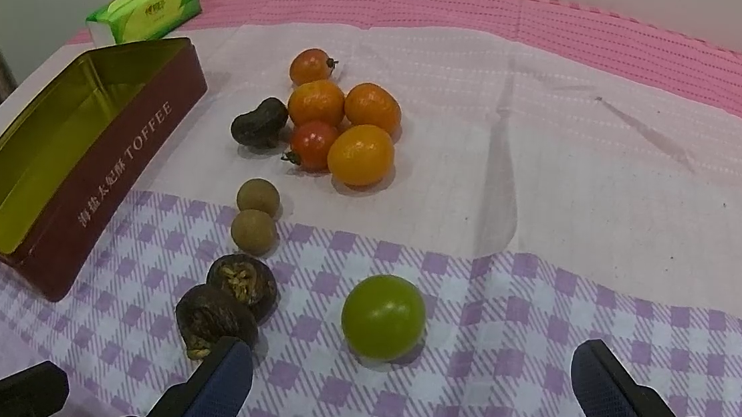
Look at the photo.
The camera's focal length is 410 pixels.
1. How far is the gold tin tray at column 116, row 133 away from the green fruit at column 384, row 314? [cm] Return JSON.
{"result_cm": 22.7}
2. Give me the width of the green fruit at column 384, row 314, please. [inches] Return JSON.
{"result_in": 1.4}
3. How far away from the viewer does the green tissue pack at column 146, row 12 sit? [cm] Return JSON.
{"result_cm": 37.8}
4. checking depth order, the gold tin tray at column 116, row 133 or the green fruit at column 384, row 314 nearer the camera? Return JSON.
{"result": "green fruit"}
